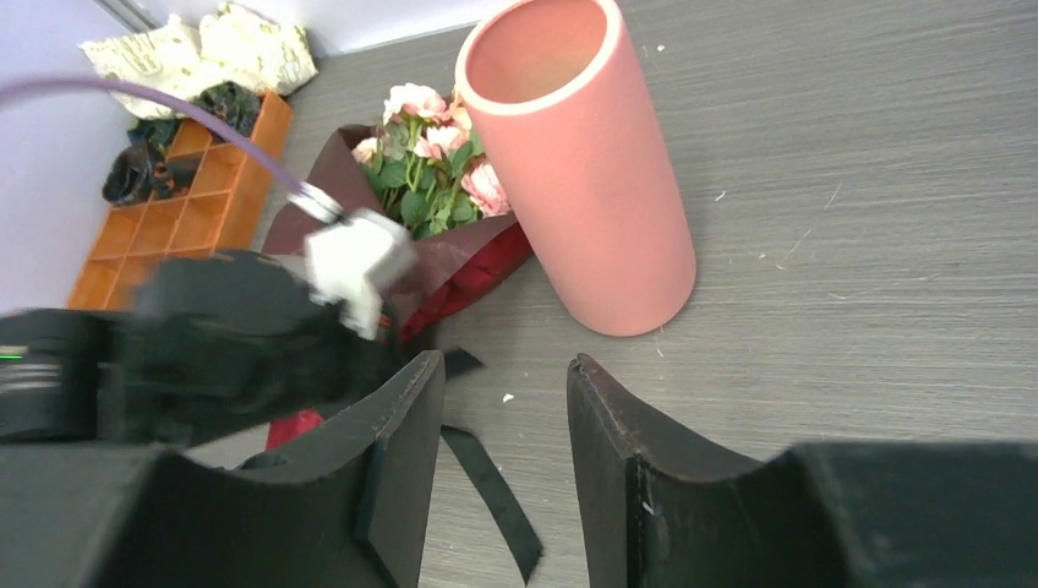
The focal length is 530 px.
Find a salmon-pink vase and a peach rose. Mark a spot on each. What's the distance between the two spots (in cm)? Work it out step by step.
Salmon-pink vase: pixel (617, 245), depth ≈ 33.5 cm
Peach rose: pixel (416, 101), depth ≈ 55.2 cm
Gap in the image plane ≈ 24.1 cm
Depth gap = 55.2 - 33.5 = 21.7 cm
Distance = sqrt(gap in the image plane^2 + depth gap^2) = sqrt(24.1^2 + 21.7^2) = 32.4 cm
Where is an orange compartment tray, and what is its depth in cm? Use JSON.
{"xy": [196, 223], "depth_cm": 72.4}
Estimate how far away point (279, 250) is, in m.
0.498
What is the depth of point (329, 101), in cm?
77.2
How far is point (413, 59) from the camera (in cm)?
73.9
